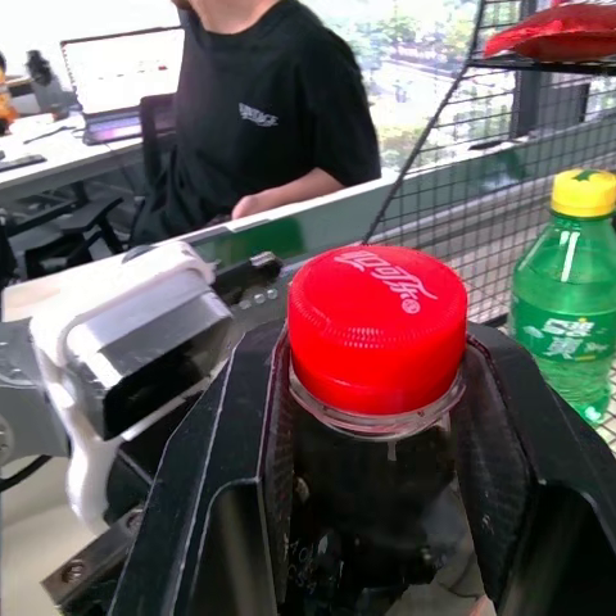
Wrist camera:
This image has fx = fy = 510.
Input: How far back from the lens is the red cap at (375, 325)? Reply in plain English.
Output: I'd say 2.9 inches.
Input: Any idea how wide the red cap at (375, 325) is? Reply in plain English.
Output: Around 1.1 inches across.
